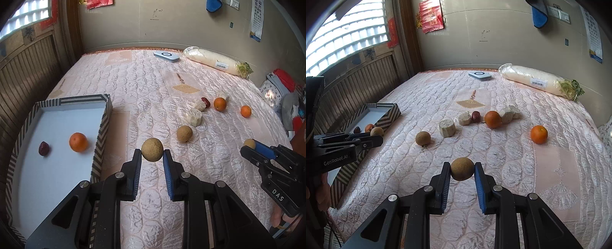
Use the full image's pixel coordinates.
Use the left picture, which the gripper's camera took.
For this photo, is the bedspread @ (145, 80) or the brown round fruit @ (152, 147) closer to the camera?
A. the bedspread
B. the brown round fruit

B

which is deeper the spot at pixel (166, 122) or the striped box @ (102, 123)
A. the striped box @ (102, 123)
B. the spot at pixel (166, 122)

B

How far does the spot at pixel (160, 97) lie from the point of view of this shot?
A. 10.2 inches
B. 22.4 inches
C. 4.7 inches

A

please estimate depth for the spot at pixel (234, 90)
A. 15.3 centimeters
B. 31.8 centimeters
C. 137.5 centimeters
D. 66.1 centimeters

B

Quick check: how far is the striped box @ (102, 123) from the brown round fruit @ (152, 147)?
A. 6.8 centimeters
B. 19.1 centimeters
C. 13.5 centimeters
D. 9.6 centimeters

D

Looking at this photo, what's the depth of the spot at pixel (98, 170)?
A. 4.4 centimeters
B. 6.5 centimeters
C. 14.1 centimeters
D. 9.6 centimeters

C

